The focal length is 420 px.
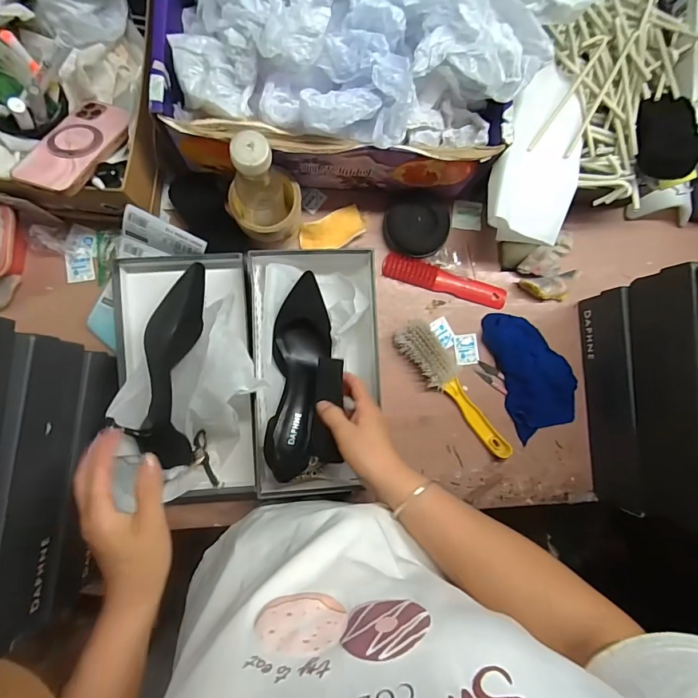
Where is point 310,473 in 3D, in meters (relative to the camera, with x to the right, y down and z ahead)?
(-0.048, 0.158, 0.528)

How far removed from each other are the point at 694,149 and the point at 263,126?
504 millimetres

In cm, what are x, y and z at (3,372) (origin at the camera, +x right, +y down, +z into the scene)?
(-30.6, 2.0, 36.7)

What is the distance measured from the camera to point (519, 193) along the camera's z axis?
20.47 inches

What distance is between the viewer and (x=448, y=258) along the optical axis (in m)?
0.619

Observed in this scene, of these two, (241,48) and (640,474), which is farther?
(640,474)

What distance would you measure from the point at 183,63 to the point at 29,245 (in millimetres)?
314

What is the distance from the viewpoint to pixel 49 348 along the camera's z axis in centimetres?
40.2

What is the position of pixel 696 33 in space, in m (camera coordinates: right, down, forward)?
(0.462, -0.419, 0.552)

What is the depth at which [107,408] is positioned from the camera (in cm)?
49.6

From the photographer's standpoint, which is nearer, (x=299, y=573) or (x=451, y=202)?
(x=299, y=573)

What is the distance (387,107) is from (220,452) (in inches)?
18.47

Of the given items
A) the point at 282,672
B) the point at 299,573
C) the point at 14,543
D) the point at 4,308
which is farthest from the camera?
the point at 4,308

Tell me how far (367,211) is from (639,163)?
0.353m

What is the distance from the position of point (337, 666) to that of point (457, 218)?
0.565m

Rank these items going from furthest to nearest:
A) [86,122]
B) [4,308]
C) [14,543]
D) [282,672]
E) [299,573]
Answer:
[4,308] → [86,122] → [14,543] → [299,573] → [282,672]

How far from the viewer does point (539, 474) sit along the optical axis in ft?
2.007

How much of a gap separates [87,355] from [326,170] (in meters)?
0.363

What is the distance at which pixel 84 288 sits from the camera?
56.6 centimetres

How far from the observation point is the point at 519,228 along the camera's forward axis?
0.529m

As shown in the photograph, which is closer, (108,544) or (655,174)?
(108,544)

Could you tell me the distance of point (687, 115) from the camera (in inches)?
20.24

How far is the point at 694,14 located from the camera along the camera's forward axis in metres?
0.556
